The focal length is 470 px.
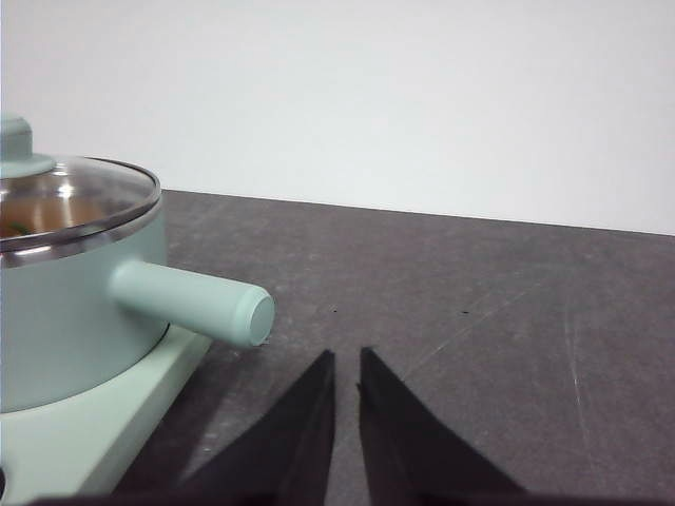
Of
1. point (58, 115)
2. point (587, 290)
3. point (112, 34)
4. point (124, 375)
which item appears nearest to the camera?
point (124, 375)

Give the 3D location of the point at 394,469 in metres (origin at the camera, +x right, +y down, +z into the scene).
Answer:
(0.008, 0.035, 0.077)

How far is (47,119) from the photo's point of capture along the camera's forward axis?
0.765 meters

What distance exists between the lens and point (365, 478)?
0.934 ft

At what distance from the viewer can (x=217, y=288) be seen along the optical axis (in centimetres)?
23.5

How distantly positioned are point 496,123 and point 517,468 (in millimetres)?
511

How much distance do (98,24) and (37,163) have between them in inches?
21.92

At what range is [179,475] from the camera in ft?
0.912

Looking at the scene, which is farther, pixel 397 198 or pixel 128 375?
pixel 397 198

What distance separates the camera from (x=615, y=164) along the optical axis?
2.240ft

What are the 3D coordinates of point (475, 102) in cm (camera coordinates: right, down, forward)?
(18.3, -21.1, 67.5)

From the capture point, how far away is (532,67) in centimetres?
64.9

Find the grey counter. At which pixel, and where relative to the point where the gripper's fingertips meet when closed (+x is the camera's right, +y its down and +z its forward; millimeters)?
(507,305), offset (164, 25, 363)

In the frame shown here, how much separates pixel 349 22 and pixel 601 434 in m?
0.575

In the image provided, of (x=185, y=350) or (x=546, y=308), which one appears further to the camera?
(x=546, y=308)

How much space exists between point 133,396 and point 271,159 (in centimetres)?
53.5

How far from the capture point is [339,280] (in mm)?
513

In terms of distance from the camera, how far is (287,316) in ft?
1.451
